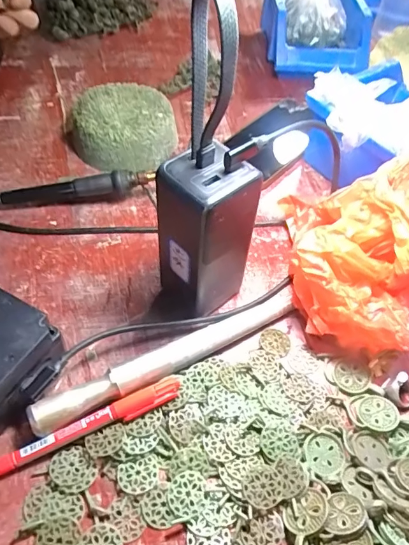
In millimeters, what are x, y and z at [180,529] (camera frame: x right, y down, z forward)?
(-15, 158, 263)

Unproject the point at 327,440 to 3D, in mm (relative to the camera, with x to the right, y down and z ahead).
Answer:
(86, 117, 296)

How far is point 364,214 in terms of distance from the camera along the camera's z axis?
352 mm

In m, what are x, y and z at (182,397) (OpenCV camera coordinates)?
(-0.015, 0.088, 0.304)

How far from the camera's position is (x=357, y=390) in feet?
1.062

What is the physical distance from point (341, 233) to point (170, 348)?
0.154 m

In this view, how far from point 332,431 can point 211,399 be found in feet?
0.290

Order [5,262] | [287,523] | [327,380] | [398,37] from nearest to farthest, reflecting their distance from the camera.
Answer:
[287,523]
[327,380]
[5,262]
[398,37]

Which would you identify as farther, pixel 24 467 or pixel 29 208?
pixel 29 208

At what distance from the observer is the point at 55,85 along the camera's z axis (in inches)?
22.58

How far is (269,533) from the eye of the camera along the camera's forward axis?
0.257 metres

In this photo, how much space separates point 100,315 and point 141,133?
0.660 ft

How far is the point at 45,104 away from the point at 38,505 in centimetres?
45.1

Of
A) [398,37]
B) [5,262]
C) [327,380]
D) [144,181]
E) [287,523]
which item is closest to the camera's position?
[287,523]

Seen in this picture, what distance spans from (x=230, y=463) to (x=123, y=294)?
0.544 feet

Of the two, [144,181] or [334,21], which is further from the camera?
[334,21]

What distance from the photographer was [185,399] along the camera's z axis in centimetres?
30.4

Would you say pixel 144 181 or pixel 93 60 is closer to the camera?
pixel 144 181

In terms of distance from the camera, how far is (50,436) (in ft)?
0.932

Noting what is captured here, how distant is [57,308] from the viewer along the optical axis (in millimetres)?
363

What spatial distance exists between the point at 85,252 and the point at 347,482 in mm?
283

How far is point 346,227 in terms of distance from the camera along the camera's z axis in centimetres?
33.4

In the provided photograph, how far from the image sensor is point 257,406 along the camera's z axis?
0.310 metres
